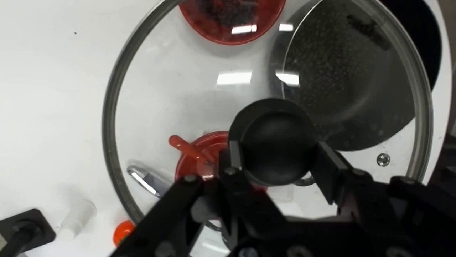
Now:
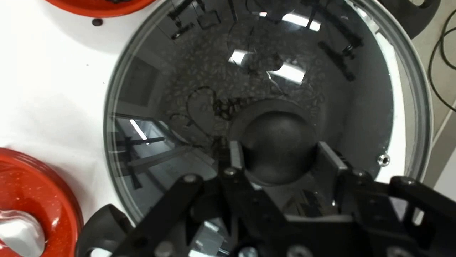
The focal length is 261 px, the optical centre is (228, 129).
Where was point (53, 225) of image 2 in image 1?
hidden
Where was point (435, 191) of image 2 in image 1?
on the gripper
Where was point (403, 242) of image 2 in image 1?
on the gripper
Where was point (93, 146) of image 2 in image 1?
hidden
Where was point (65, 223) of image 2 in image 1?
hidden
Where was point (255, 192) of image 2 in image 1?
on the gripper
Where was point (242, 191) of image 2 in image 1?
on the gripper
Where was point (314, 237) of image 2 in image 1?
on the gripper
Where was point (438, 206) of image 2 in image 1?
on the gripper
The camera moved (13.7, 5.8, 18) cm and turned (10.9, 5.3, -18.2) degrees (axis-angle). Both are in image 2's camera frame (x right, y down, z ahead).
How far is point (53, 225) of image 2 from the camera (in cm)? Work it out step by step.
In image 1: hidden, so can't triangulate
Depth ≈ 30.2 cm
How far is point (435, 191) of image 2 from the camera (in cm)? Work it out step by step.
In image 1: it moves with the camera, so can't triangulate
Depth ≈ 11.2 cm
